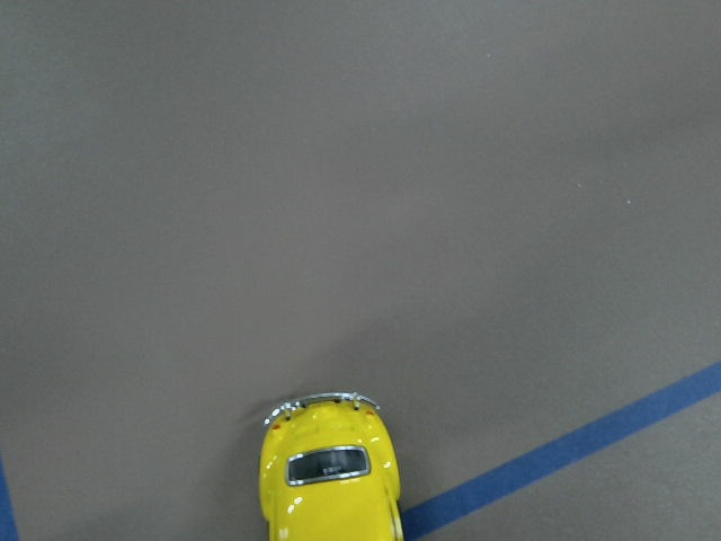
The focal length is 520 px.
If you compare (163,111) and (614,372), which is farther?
(163,111)

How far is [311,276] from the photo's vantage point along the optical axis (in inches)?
8.51

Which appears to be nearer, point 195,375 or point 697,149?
point 195,375

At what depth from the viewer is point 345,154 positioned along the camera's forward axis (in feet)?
0.77

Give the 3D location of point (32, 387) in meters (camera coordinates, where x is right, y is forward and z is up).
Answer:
(-0.126, 0.198, -0.045)

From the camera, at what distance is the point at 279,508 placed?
0.16 meters

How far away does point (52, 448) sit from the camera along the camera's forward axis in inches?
7.55

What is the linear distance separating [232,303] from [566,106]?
0.18 metres

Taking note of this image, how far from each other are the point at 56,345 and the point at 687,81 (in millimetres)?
310

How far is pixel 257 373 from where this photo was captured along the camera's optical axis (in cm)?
20.3

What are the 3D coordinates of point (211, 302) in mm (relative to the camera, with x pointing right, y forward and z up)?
(-61, 211, -14)

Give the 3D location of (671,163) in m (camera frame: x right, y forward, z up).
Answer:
(0.144, 0.239, 0.048)

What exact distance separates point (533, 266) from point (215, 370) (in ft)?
0.45

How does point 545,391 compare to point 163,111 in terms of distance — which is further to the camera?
point 163,111

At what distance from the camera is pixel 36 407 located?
19.6cm

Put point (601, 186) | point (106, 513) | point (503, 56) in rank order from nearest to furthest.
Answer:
1. point (106, 513)
2. point (601, 186)
3. point (503, 56)

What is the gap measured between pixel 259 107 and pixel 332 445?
15.6 cm

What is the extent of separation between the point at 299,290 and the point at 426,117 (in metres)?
0.10

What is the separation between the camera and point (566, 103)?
0.25 meters

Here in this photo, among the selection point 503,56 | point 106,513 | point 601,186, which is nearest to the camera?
point 106,513

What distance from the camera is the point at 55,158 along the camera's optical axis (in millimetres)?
229

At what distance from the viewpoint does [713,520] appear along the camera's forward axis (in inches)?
7.50

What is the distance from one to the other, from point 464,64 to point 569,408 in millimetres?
165
